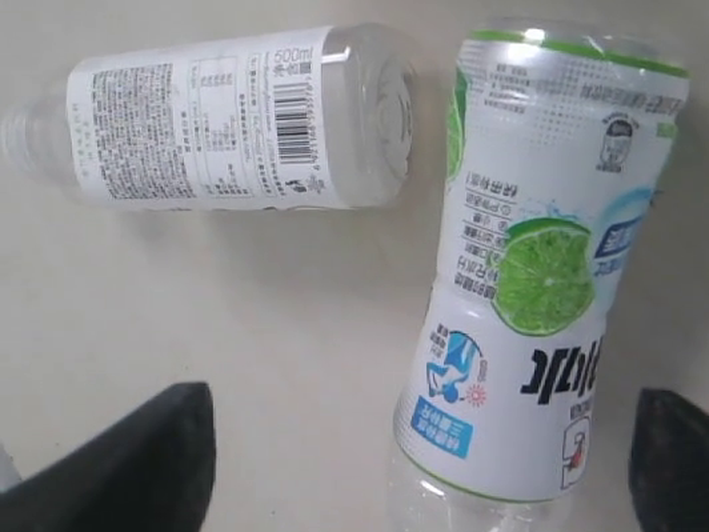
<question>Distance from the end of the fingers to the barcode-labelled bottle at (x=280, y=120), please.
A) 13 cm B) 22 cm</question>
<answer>A) 13 cm</answer>
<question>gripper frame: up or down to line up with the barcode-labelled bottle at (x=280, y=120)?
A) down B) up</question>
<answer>B) up</answer>
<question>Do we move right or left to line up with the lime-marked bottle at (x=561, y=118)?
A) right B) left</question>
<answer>A) right</answer>
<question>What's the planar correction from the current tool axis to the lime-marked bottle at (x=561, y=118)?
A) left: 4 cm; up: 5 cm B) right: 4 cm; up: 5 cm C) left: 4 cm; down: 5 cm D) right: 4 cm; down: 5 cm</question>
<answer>B) right: 4 cm; up: 5 cm</answer>
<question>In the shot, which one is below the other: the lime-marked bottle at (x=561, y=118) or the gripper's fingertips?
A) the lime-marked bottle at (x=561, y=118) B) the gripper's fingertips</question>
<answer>B) the gripper's fingertips</answer>
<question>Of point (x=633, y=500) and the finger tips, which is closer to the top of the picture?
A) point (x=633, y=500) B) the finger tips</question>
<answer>B) the finger tips</answer>
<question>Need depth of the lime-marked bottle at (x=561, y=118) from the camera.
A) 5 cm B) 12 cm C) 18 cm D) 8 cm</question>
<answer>C) 18 cm</answer>
